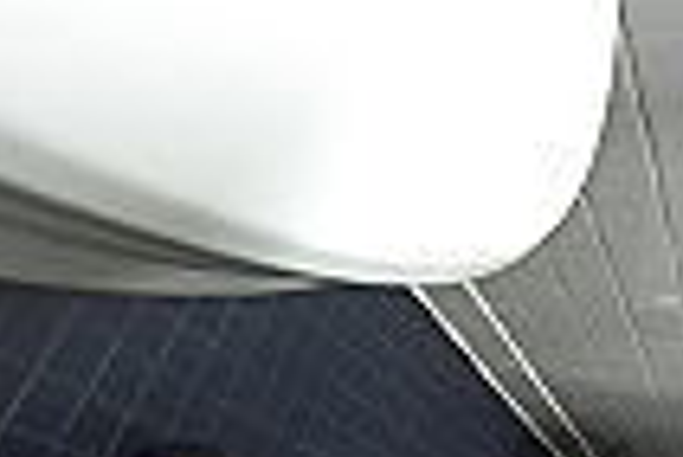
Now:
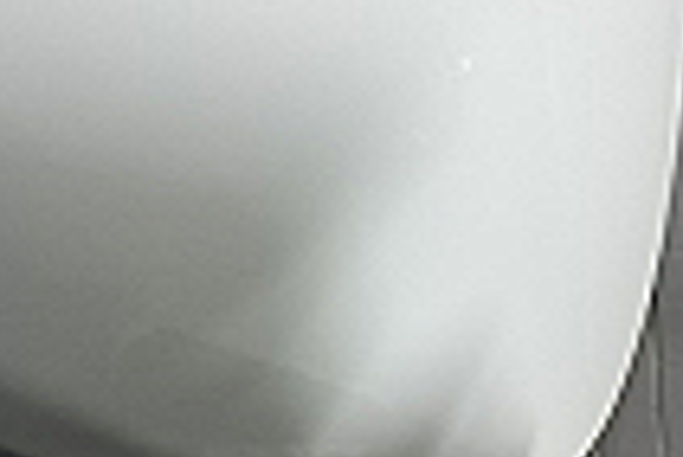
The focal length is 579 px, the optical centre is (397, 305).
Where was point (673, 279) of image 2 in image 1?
[650, 74]
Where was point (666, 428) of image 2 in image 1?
[675, 231]
